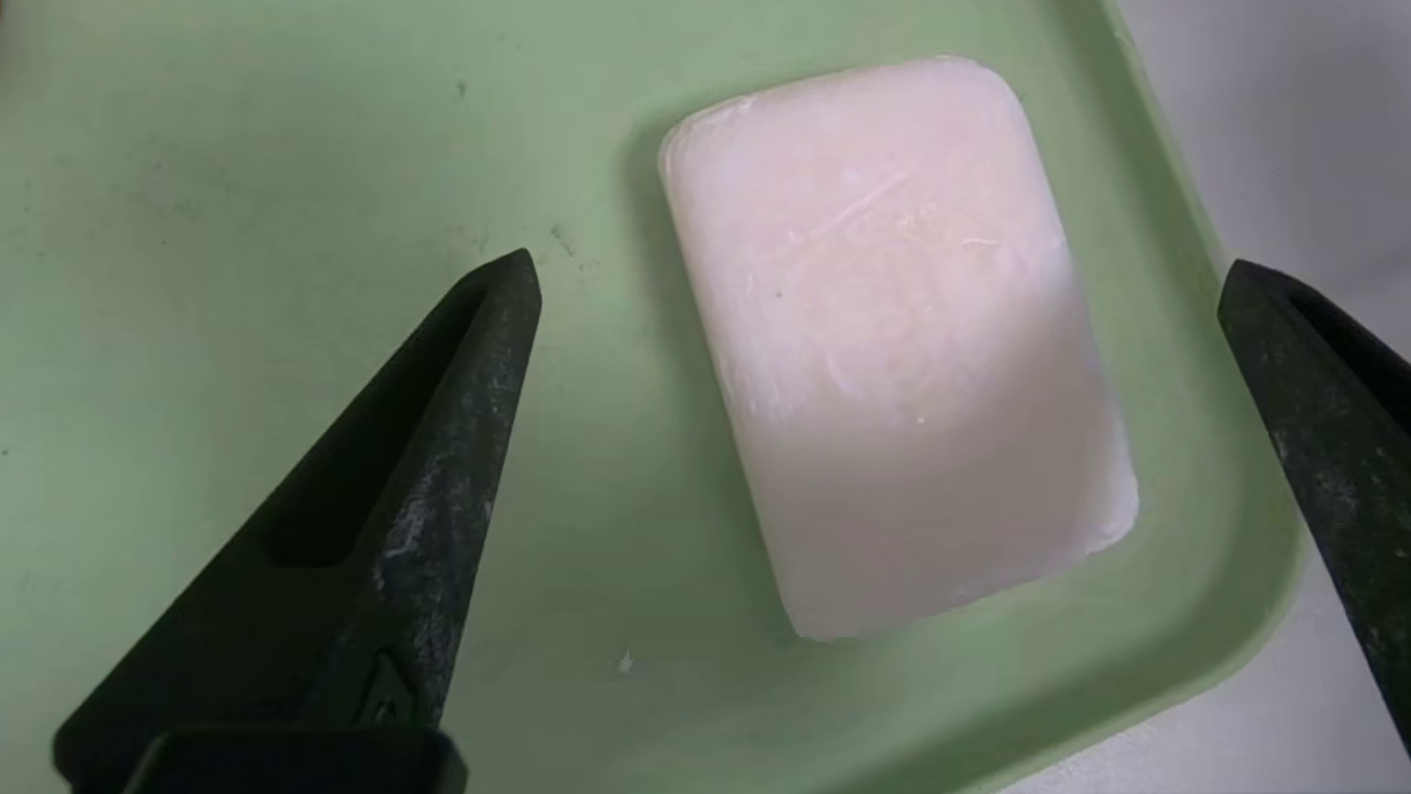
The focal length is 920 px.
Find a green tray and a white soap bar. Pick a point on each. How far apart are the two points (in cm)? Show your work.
Green tray: pixel (183, 149), depth ≈ 15.9 cm
White soap bar: pixel (898, 340), depth ≈ 14.2 cm
Difference in the image plane ≈ 12.7 cm
Depth difference = 15.9 − 14.2 = 1.7 cm
Total distance = √(difference in the image plane² + depth difference²) = √(12.7² + 1.7²) = 12.8 cm
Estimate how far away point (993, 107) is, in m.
0.149
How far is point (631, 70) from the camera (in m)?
0.170
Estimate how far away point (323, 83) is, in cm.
16.3
